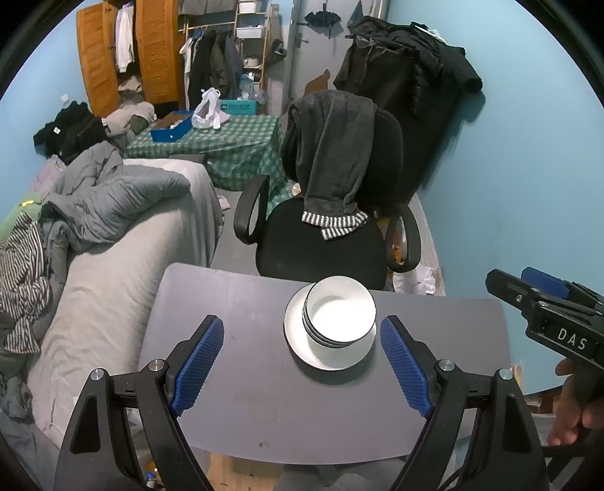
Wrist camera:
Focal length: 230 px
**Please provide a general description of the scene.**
The photograph shows a cluttered room with light blue walls, viewed from above a grey table that holds white dishes. Various furnishings and many garments are visible around the room. Parts of a black gripper with blue pads appear in the foreground.

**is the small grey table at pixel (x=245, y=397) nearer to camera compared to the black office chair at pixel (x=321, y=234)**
Yes

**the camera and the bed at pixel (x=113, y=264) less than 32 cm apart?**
No

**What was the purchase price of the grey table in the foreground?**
The photograph cannot show that.

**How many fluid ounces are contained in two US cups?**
Two US cups contain 16 US fluid ounces.

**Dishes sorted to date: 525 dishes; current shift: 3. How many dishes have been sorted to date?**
A total of 525 dishes have been sorted to date.

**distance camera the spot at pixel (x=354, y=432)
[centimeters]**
About 33.2 cm

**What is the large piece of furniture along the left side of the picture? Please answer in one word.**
Bed

